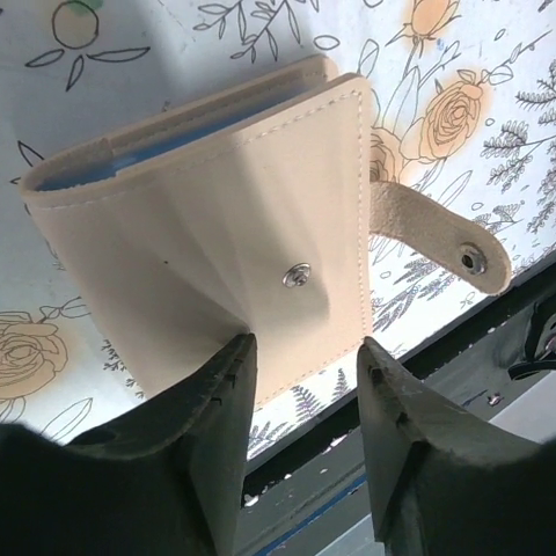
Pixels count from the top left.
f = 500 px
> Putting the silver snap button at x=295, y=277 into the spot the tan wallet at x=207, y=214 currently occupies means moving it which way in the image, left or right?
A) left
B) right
A)
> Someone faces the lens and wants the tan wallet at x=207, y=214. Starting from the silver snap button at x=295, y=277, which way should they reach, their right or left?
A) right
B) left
A)
